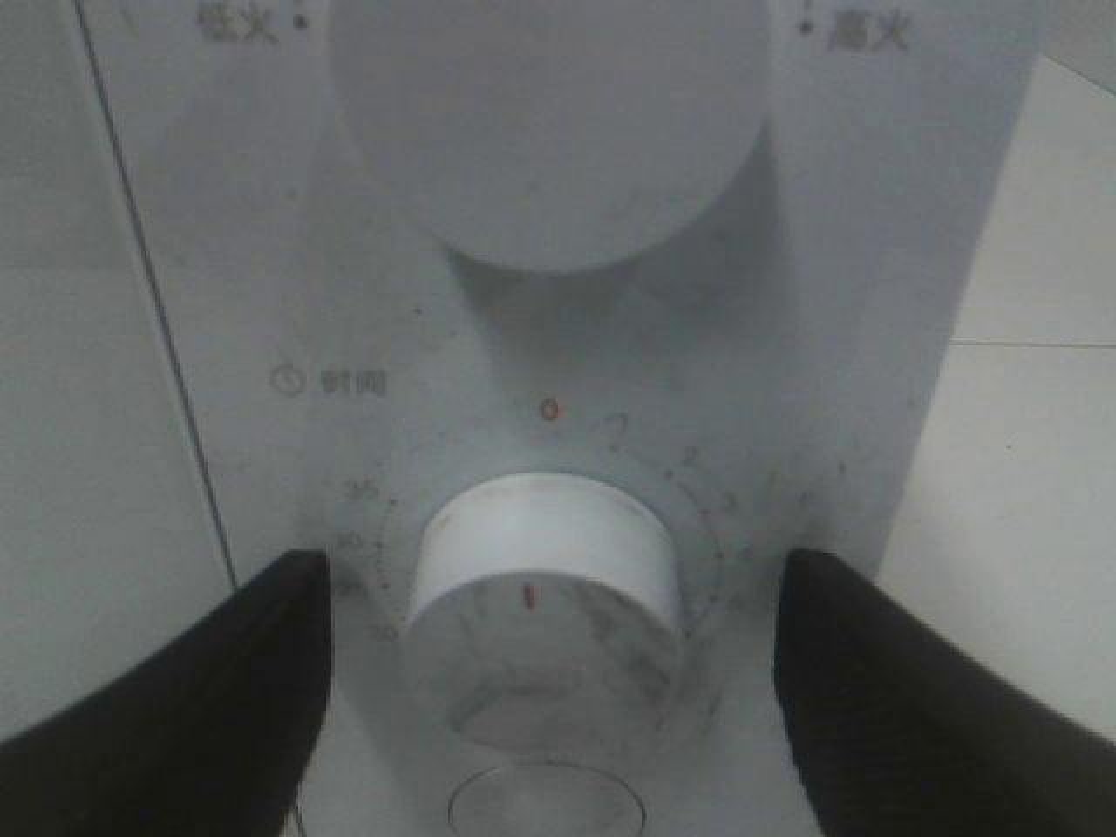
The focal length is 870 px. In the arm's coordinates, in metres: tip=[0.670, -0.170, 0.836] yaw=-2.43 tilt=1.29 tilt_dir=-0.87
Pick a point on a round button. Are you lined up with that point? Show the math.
Round button: pixel (551, 135)
Going straight down, the gripper lands at: (559, 611)
Error right in the image ≈ -0.004 m
Error up in the image ≈ -0.007 m, after correcting for the viewing angle (in raw pixels, the point is above the landing spot)
Image right, in the arm's axes = (cos(yaw), sin(yaw)) = (cos(-2.43), sin(-2.43)) = (-0.757, -0.653)
Image up, in the arm's axes = (-sin(yaw), cos(yaw)) = (0.653, -0.757)
Move = error right × image right + error up × image up = -0.004 × (-0.757, -0.653) + (-0.007) × (0.653, -0.757) = (-0.002, 0.008) m
Target = tip + move = (0.670, -0.170) + (-0.002, 0.008) = (0.668, -0.162) m
Distance to move = √((-0.002)² + 0.008²) = 0.008 m
Lined up (within 0.02 m)? 0.008 < 0.02, so yes
